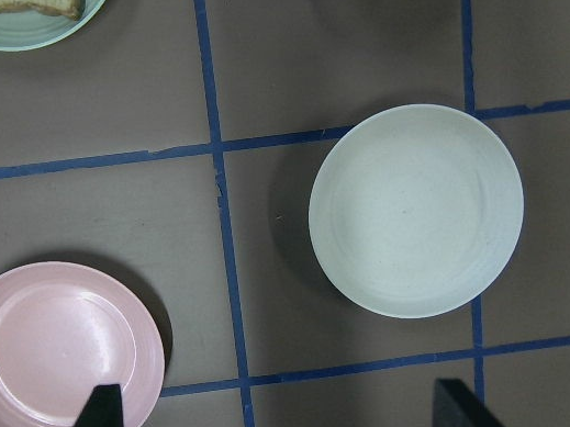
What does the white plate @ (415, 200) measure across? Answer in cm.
19.9 centimeters
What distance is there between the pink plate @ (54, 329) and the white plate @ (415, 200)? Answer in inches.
14.8 inches
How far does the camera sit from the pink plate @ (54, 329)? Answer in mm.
504 millimeters
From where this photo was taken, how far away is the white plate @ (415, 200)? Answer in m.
0.491 meters
